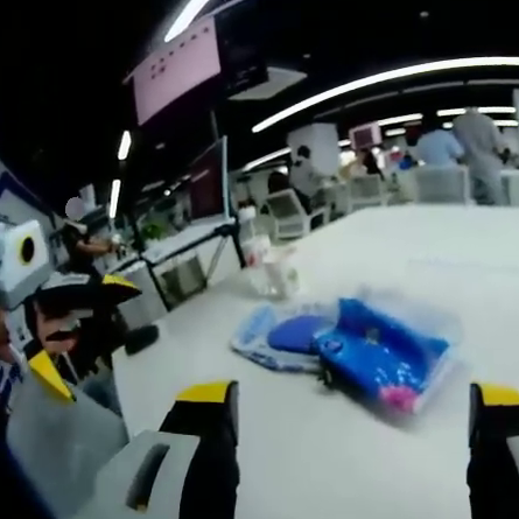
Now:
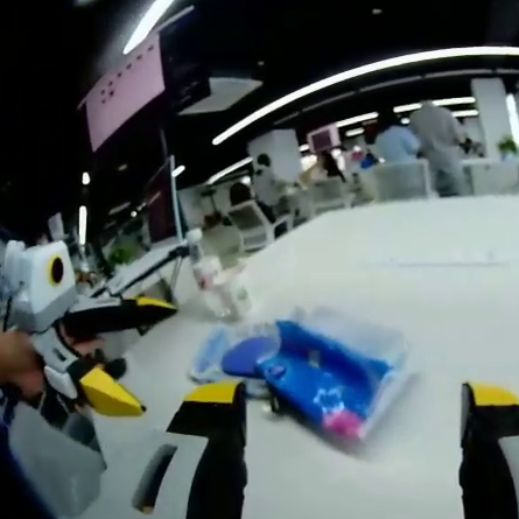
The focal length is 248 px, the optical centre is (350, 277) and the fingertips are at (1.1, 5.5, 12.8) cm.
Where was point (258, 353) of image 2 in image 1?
[313, 329]
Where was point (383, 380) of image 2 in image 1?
[441, 357]
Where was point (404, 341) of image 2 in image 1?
[460, 325]
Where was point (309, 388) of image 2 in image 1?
[366, 363]
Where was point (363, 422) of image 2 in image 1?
[418, 396]
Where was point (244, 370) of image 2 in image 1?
[293, 345]
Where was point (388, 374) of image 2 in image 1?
[446, 352]
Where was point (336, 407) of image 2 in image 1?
[393, 381]
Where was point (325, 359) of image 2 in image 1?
[384, 337]
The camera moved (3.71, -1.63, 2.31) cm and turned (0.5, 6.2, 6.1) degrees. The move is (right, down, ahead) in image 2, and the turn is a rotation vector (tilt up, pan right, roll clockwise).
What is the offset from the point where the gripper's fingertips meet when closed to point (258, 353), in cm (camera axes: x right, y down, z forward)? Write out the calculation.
Match in image 1: (313, 329)
Lens distortion: too large to triangulate
Estimated depth ≈ 29.9 cm
Right of the camera ≈ -12.1 cm
Down from the camera ≈ 10.1 cm
From the fingertips = (right, down, depth) - fingertips = (-12.1, 10.1, 29.9) - (1.1, 5.5, 12.8) = (-13.2, 4.6, 17.1) cm
If I closed now, would that point be between the fingertips? no
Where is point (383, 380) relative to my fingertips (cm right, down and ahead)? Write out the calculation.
Match in image 1: (441, 357)
Lens distortion: too large to triangulate
Estimated depth ≈ 17.4 cm
Right of the camera ≈ 2.5 cm
Down from the camera ≈ 7.8 cm
From the fingertips = (right, down, depth) - fingertips = (2.5, 7.8, 17.4) - (1.1, 5.5, 12.8) = (1.4, 2.3, 4.6) cm
If I closed now, would that point be between the fingertips? no
